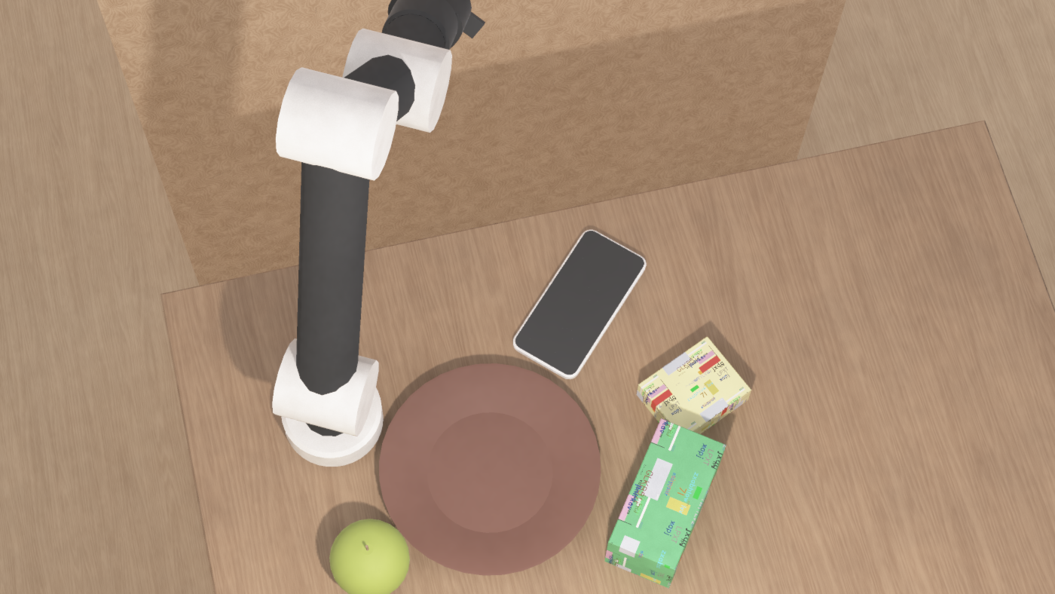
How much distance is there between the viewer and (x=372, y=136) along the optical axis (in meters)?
1.520

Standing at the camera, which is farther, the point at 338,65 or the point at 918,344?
the point at 338,65

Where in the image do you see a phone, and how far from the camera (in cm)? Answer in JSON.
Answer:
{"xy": [579, 304], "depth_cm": 193.0}

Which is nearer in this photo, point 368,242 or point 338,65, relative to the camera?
point 338,65

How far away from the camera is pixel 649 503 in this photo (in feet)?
5.872

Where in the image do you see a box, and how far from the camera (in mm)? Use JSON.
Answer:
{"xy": [664, 503], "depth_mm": 1790}

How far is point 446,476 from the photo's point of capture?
1865 mm

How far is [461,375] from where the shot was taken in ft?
6.202

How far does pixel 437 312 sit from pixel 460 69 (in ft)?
1.753

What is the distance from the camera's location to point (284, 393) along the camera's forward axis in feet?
5.812

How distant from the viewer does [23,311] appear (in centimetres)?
279.9

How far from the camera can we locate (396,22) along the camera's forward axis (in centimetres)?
172.7

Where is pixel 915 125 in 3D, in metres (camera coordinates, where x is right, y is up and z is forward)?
(0.582, 0.257, 2.934)

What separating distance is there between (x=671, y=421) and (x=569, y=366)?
0.382 feet

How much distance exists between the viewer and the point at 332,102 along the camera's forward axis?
1.526 meters

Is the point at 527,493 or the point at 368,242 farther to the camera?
the point at 368,242

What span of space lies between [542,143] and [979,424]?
895mm

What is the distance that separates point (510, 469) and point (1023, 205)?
1297 millimetres

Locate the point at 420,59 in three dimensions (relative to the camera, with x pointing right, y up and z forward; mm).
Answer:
(-91, 201, 1660)
